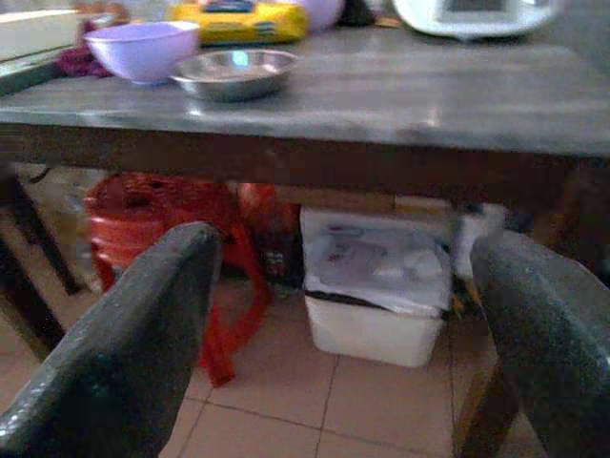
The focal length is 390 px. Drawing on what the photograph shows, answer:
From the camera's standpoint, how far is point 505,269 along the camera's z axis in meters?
0.084

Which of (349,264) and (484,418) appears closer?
(484,418)

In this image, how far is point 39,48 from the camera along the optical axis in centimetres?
63.9

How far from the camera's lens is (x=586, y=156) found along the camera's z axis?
33.8cm

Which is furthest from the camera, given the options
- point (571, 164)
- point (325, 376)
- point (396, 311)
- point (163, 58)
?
point (325, 376)

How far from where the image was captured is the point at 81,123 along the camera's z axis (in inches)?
17.84

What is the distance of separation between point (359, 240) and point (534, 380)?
34.02 inches

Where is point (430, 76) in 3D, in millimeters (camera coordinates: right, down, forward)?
(155, -180, 484)

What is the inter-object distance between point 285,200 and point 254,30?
464mm

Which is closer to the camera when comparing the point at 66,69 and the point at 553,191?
the point at 553,191

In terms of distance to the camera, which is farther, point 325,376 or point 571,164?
point 325,376

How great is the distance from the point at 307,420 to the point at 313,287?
0.987 ft

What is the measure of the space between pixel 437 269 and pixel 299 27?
0.558 metres

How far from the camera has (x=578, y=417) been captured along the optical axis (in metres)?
0.063

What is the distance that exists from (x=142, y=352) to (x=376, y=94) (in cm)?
42.1

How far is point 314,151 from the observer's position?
1.321ft

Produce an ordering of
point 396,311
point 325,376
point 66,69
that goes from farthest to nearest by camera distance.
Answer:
point 325,376 → point 396,311 → point 66,69

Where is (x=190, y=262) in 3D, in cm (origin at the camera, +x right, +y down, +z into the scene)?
(-2.4, 0.9, 7.9)

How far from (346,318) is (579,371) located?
0.838 metres

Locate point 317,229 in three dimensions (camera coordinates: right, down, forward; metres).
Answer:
(0.030, 0.021, 1.008)

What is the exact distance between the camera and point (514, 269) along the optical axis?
3.18 inches

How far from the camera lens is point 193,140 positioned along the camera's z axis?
0.430m

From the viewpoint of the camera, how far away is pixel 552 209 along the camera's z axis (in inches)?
15.55
